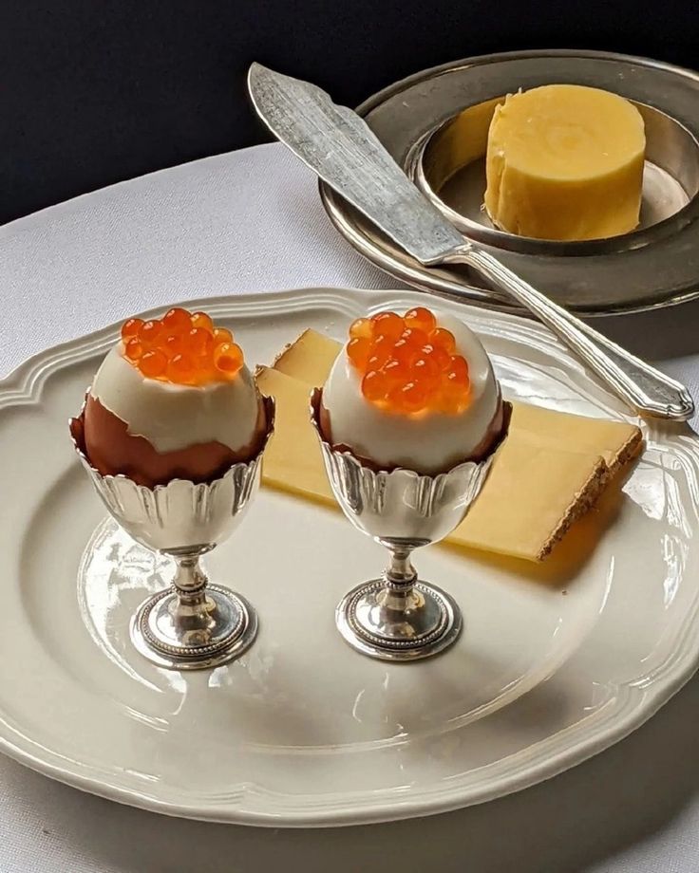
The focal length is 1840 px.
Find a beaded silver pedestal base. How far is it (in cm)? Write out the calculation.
Position in the image: (398, 620)
Endpoints: (335, 616), (461, 623)
Apparent size = sqrt((461 - 335)^2 + (623 - 616)^2) = 126 px
Physical size: about 3.1 cm
Depth = focal length * physical size / apparent size = 1840 * 3.1 / 126 = 45.3 cm
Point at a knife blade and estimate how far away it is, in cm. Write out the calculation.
Position in the image: (350, 161)
Endpoints: (250, 68), (449, 252)
Apparent size = sqrt((449 - 250)^2 + (252 - 68)^2) = 271 px
Physical size: about 8.9 cm
Depth = focal length * physical size / apparent size = 1840 * 8.9 / 271 = 60.4 cm
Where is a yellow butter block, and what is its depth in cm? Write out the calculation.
Position in the image: (565, 164)
Endpoints: (487, 179), (645, 147)
Apparent size = sqrt((645 - 487)^2 + (179 - 147)^2) = 161 px
Physical size: about 5.2 cm
Depth = focal length * physical size / apparent size = 1840 * 5.2 / 161 = 59.4 cm
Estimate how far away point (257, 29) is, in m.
0.778
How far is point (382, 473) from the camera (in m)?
0.411
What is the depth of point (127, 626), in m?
0.448
